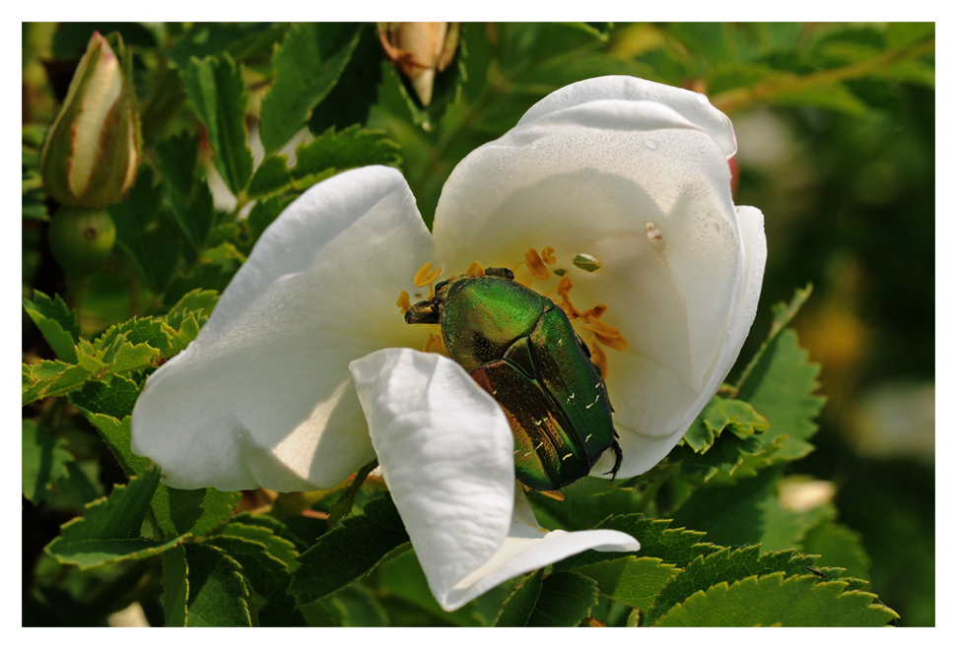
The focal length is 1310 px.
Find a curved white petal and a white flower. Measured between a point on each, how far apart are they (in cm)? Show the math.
Curved white petal: at (608, 222), depth ≈ 10.1 cm
White flower: at (424, 412), depth ≈ 8.8 cm
Gap across the image ≈ 2.0 cm
Depth gap = 10.1 - 8.8 = 1.3 cm
Straight-line distance = sqrt(gap across the image^2 + depth gap^2) = sqrt(2.0^2 + 1.3^2) = 2.4 cm
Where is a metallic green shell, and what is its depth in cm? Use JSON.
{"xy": [528, 373], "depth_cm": 9.6}
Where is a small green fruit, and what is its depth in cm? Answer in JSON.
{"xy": [81, 238], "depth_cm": 11.6}
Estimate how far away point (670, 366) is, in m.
0.100
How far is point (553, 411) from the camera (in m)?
0.095
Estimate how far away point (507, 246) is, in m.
0.104
